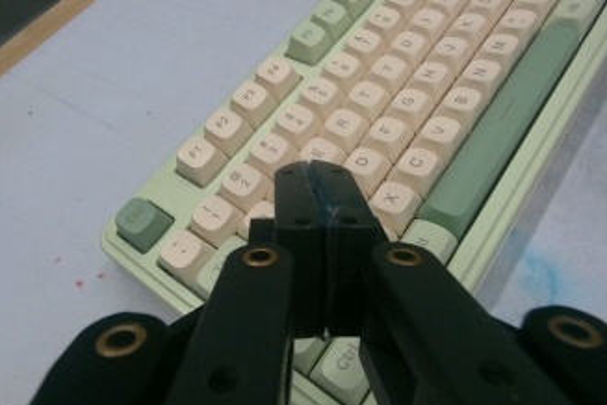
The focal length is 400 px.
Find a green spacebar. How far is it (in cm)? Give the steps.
Pixel: (459, 195)
Opposite edges: (485, 115), (523, 139)
Span in pixels = sqrt((523 - 485)**2 + (139 - 115)**2) = 45 px
Real span ~ 1.7 cm
Distance = focal length * real span / span in pixels = 400 * 1.7 / 45 = 15.1 cm
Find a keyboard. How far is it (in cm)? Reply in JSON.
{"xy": [422, 91], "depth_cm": 17.9}
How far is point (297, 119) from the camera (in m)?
0.178
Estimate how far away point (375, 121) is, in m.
0.179
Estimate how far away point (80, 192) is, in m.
0.239
